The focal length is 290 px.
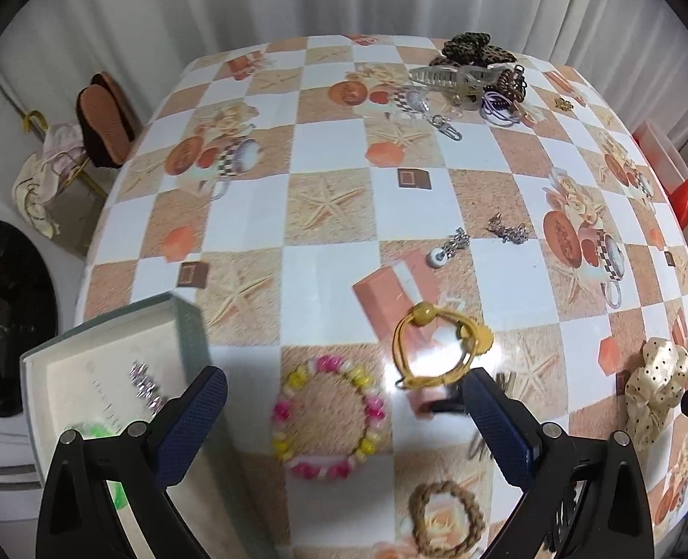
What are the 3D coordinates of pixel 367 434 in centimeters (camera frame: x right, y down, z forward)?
(1.3, 8.7, 14.4)

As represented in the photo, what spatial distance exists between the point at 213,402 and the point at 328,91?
29.7 centimetres

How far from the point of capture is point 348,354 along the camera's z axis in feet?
0.53

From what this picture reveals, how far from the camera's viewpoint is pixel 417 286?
6.87 inches

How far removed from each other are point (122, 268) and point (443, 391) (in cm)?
25.7

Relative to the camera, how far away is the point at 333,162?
0.21m

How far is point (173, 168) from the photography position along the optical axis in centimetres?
22.3

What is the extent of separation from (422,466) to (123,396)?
0.20m

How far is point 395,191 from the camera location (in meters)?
0.20

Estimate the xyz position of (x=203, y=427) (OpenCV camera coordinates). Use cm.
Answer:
(-4.9, 5.1, 8.1)

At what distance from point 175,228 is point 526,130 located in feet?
1.17

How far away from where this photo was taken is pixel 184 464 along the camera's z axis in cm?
6.5

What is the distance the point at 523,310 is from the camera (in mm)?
165

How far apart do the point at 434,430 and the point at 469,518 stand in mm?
71

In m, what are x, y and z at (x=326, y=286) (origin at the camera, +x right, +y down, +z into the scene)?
(-0.011, 0.005, 0.177)

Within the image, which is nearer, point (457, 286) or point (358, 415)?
point (358, 415)

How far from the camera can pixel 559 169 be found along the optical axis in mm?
212

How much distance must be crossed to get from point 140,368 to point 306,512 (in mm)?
144

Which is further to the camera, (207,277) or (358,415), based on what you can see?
(207,277)

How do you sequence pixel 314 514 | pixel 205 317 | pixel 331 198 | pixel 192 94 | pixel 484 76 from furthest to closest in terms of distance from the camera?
pixel 192 94, pixel 484 76, pixel 331 198, pixel 205 317, pixel 314 514

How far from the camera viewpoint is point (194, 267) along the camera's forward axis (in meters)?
0.18

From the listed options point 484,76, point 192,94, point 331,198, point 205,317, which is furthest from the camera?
point 192,94

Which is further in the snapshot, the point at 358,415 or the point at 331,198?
the point at 331,198
